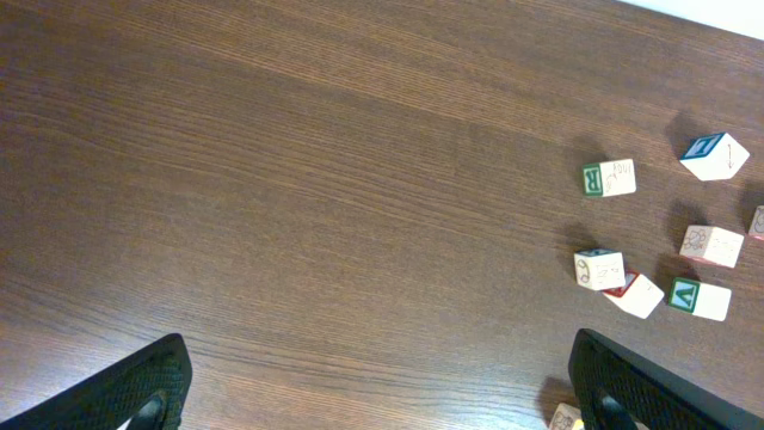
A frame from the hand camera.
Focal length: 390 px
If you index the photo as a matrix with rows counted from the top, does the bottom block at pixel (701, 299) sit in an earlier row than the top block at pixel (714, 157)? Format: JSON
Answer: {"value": "no"}
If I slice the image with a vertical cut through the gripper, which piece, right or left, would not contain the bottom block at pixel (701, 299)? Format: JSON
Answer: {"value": "left"}
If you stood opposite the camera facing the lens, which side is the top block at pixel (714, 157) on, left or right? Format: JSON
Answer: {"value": "left"}
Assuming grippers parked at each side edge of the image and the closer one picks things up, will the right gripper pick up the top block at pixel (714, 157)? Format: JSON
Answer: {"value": "yes"}
